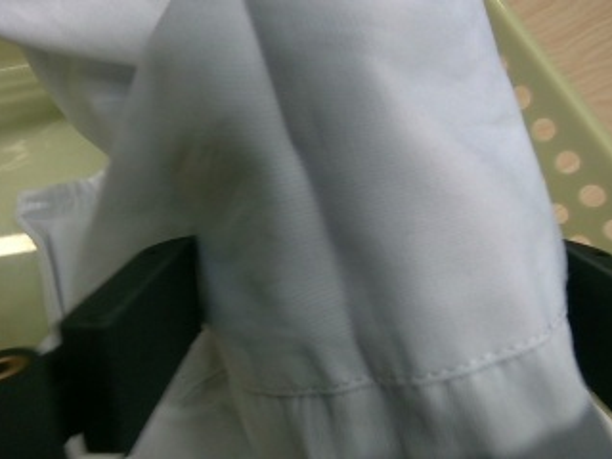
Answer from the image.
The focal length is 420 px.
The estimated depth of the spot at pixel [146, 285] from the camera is 6.8 cm.
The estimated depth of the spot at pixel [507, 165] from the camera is 6.8 cm.
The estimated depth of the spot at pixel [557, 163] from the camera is 15.2 cm.
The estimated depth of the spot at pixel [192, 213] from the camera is 8.3 cm.
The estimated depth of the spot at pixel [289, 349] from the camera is 7.0 cm.
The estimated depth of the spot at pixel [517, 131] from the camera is 7.2 cm.
